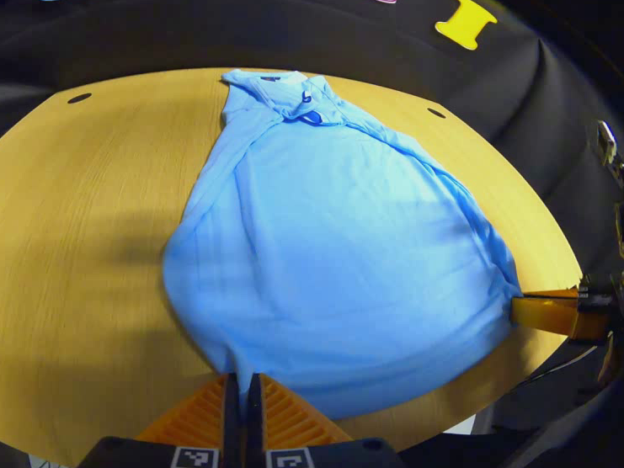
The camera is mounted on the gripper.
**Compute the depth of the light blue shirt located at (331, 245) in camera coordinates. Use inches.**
Looks like 8.0 in.

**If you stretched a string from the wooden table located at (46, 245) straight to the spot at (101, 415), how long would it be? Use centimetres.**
They're about 16.2 cm apart.

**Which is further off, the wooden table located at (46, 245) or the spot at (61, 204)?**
The spot at (61, 204).

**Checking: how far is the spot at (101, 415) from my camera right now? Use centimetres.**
The camera is 8.2 cm from the spot at (101, 415).

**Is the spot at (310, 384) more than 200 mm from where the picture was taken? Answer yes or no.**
no

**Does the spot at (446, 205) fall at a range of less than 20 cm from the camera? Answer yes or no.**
no

